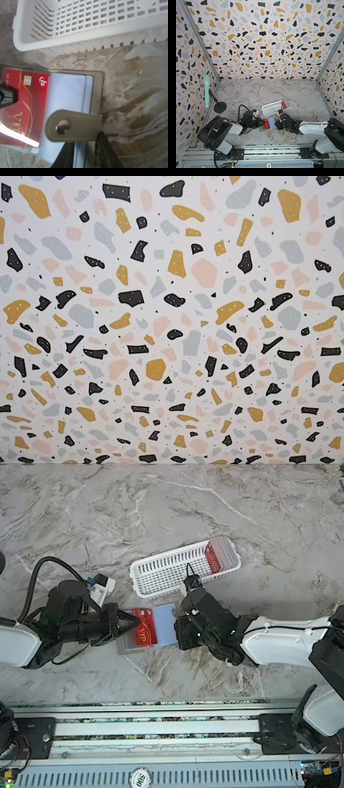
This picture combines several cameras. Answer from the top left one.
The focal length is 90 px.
tool-frame planar TCP move to the red credit card near (23, 104) (centimetres; count left and down as positive) ... +8.0, -1.4
Camera frame vertical offset sign from the gripper axis for the open card holder near (97, 87) ... up
the open card holder near (97, 87) sideways distance from gripper (centimetres; positive means left) ... -1.1
measured depth of the red credit card near (23, 104) (centimetres) ... 11.7
approach-axis distance from the fingertips to the open card holder near (97, 87) (centimetres) ... 2.9
